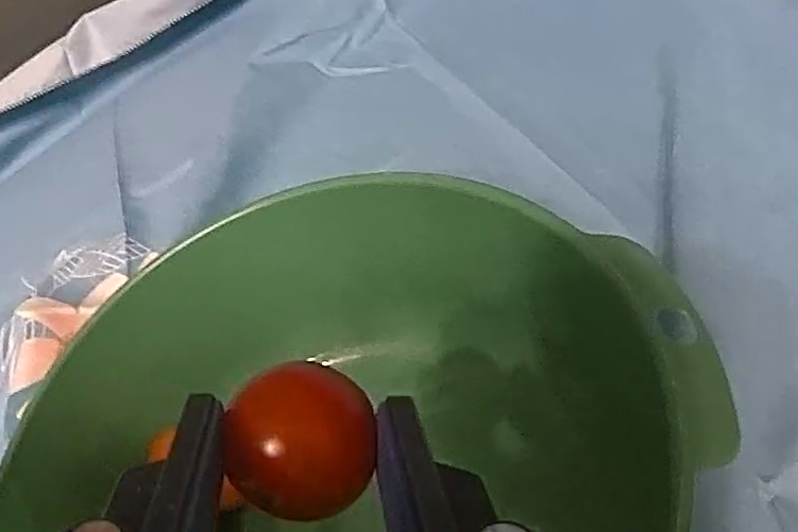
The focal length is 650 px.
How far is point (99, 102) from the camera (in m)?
0.533
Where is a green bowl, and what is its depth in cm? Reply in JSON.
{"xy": [554, 360], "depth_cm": 19.5}
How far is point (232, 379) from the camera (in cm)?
25.1
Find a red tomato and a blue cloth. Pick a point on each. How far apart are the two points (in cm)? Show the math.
Red tomato: at (300, 427), depth ~ 10.9 cm
Blue cloth: at (790, 82), depth ~ 26.1 cm
Gap in the image plane ~ 27.7 cm
Depth gap = 26.1 - 10.9 = 15.2 cm
Distance = sqrt(gap in the image plane**2 + depth gap**2) = sqrt(27.7**2 + 15.2**2) = 31.6 cm
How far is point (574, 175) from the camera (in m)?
0.278
